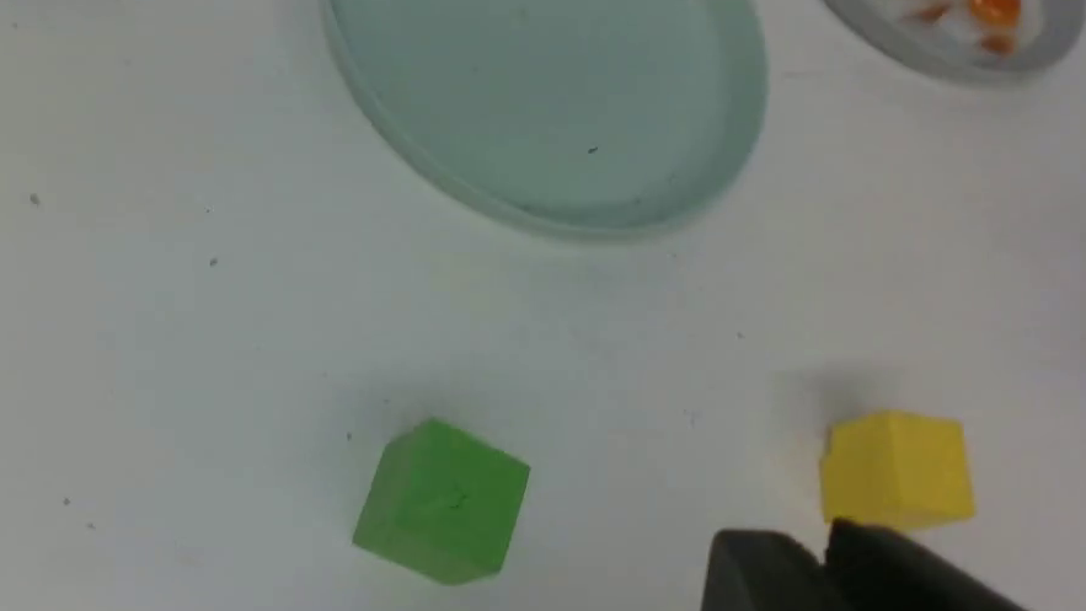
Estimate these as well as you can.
Input: In a photo editor, should I drag the yellow cube at x=893, y=466 right or left to bring it horizontally closer to the green cube at x=445, y=500?
Output: Left
Input: Filling the blank in 'the yellow cube at x=893, y=466 is to the ___ of the green cube at x=445, y=500', which word makes it false, left or right?
Output: Left
